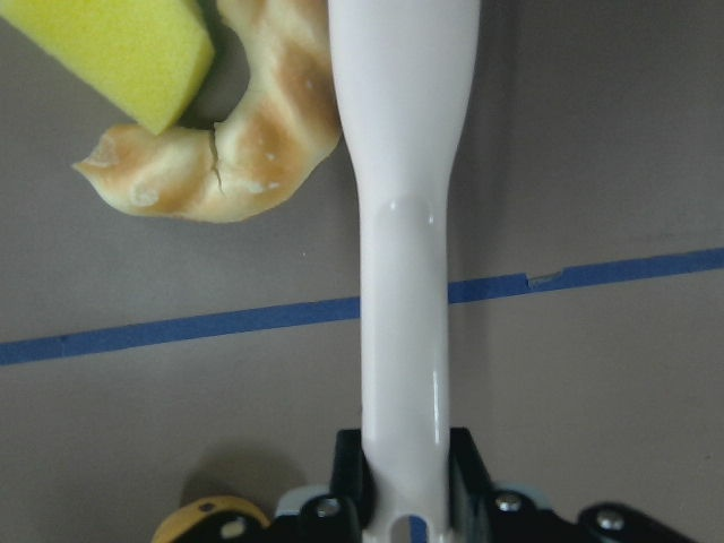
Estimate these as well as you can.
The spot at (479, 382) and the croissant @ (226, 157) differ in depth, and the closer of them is the croissant @ (226, 157).
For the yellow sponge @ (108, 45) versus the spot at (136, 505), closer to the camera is the yellow sponge @ (108, 45).
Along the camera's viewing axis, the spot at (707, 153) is 21.6 cm out.
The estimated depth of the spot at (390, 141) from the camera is 12.0 cm.
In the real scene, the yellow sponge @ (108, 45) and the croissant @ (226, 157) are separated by 4.8 cm, point to point.
